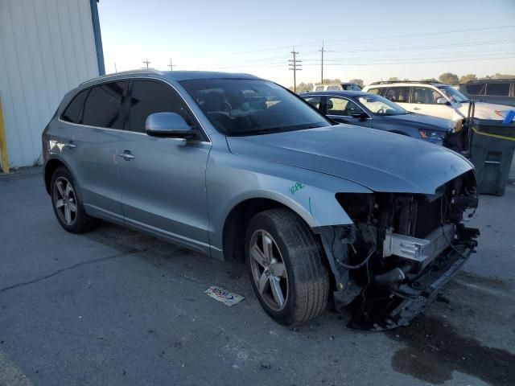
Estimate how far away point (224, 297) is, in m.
3.552
